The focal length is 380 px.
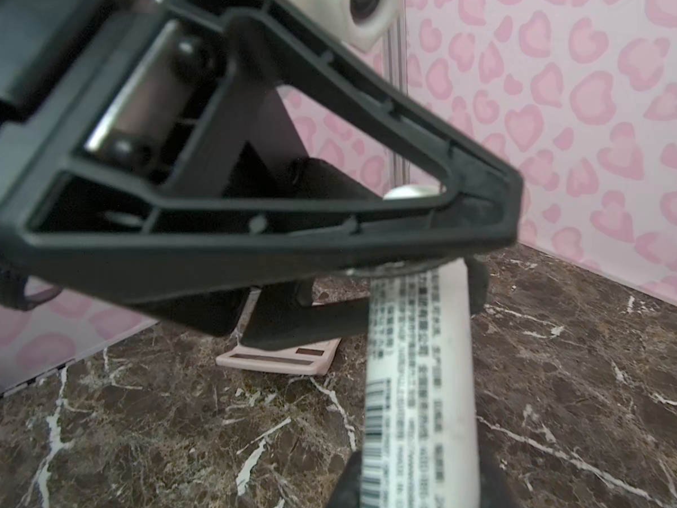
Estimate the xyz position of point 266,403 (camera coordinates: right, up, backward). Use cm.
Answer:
(-7.2, -15.3, -45.7)

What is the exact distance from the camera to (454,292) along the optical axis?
8.8 cm

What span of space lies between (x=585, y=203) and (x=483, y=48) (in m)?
0.303

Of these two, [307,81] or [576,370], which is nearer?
[307,81]

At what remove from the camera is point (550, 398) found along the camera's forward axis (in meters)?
0.389

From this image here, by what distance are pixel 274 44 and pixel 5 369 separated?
0.686 metres

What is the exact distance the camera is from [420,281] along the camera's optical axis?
8.9 centimetres

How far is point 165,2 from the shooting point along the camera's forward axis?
0.076 meters

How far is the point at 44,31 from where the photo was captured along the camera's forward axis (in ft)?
0.257

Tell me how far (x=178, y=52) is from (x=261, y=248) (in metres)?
0.041

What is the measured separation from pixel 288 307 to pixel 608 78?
22.44 inches

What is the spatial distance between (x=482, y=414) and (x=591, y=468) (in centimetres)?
10.8

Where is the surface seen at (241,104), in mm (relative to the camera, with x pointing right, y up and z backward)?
(-20, 30, -86)

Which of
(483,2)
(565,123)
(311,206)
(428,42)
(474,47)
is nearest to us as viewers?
(311,206)

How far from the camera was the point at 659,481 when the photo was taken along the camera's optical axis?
302mm

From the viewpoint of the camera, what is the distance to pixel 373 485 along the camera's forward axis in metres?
0.075

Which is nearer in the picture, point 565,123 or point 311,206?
point 311,206

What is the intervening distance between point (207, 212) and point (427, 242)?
3.8cm

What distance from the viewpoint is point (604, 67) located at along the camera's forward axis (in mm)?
458

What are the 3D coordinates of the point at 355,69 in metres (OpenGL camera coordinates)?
(0.004, 0.036, -0.078)

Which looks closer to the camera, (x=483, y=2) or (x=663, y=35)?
(x=663, y=35)

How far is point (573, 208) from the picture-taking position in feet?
1.859

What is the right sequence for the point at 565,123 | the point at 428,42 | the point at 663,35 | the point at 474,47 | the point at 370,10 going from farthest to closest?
the point at 428,42, the point at 474,47, the point at 565,123, the point at 663,35, the point at 370,10
